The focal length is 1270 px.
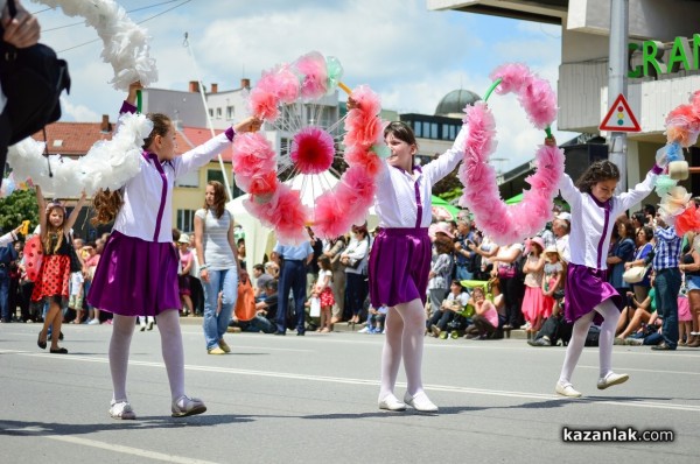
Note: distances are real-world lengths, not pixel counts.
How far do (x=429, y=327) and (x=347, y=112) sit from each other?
12575mm

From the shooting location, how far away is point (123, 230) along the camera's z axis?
28.1ft

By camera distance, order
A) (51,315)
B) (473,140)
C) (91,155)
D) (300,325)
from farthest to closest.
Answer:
1. (300,325)
2. (51,315)
3. (473,140)
4. (91,155)

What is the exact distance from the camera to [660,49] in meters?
30.3

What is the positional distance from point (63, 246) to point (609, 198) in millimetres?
7892

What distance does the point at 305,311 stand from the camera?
23.5 metres

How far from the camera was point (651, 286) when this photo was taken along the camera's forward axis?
18406 mm

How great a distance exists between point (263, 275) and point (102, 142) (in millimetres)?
17030

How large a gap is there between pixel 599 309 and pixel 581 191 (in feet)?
3.36

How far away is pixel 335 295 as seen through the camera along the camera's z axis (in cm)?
2475

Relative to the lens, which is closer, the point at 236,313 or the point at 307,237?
the point at 307,237

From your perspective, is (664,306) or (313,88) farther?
(664,306)

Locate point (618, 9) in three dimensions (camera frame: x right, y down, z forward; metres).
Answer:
(4.23, -3.49, 20.00)

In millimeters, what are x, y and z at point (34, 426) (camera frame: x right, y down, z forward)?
(-2028, 1248, 8180)

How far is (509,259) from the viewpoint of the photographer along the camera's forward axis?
805 inches

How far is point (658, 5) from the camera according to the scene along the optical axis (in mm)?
31891

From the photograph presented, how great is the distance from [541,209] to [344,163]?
188 centimetres

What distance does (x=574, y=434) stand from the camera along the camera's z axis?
7.65 m

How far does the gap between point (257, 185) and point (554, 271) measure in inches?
421

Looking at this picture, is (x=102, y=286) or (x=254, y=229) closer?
(x=102, y=286)

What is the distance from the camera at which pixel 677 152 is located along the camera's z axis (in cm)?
1100

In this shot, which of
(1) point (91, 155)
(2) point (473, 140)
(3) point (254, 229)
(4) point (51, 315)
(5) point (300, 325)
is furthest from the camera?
(3) point (254, 229)

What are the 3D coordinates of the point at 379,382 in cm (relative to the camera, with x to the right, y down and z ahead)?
(27, 136, 1147)
